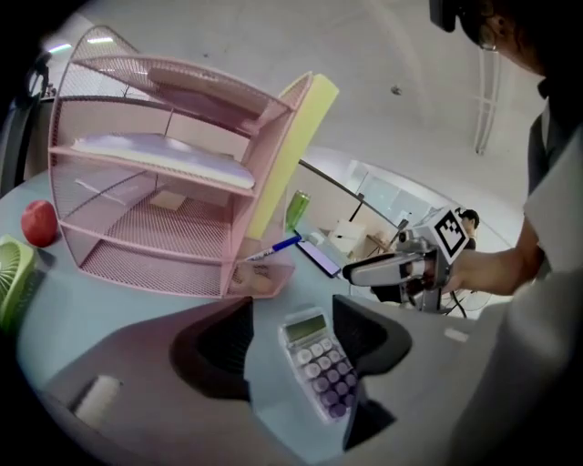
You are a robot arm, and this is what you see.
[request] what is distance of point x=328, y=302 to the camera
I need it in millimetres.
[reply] 275 millimetres
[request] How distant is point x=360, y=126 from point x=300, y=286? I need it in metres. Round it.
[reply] 4.96 metres
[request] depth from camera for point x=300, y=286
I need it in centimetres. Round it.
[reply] 29 centimetres
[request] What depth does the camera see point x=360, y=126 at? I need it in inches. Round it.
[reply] 132 inches
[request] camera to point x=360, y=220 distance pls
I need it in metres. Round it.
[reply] 1.22 metres
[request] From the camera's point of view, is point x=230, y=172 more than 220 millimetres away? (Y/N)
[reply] N
